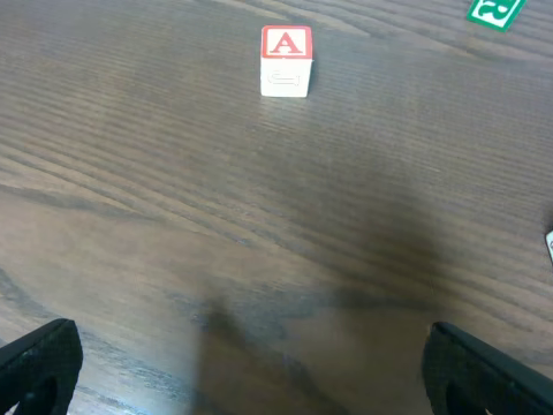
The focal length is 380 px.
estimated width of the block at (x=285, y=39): 0.029 m.
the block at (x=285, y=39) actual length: 0.041 m.
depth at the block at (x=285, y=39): 0.222 m.
